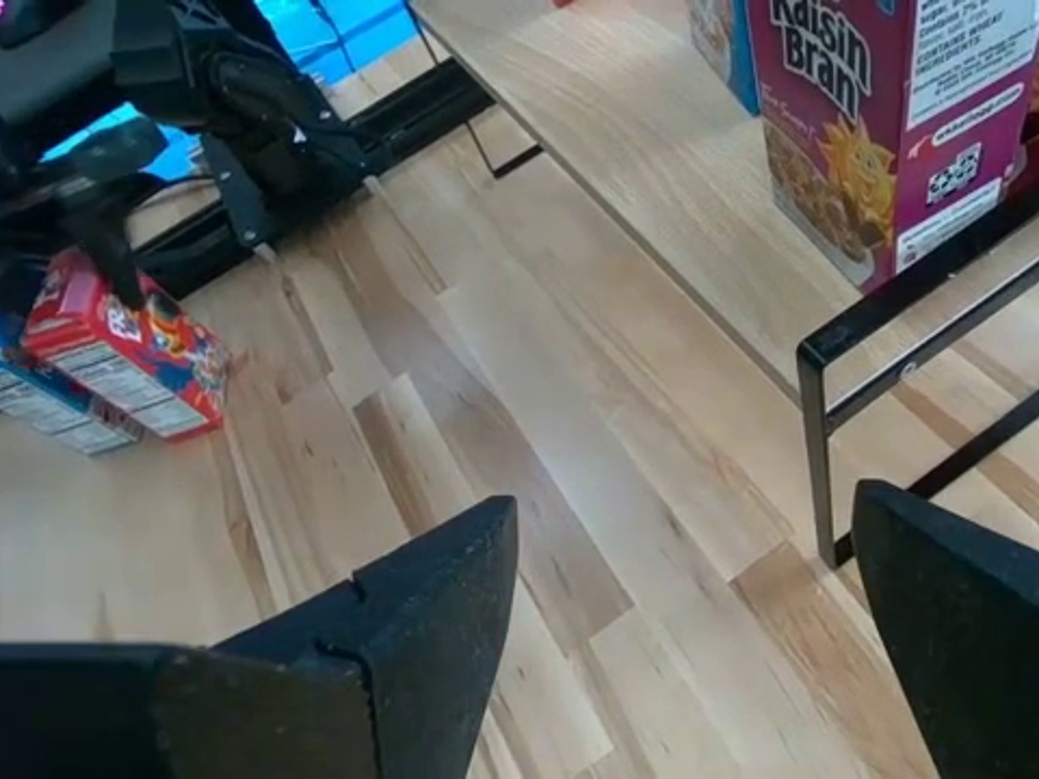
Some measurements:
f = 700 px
Question: Would the NumPy slice img[:, :img.shape[1] // 2] include the red cereal box at column 143, row 355?
Answer: yes

Question: From the viewpoint of someone looking back toward the camera, is the red cereal box at column 143, row 355 on their left or right?
Answer: right

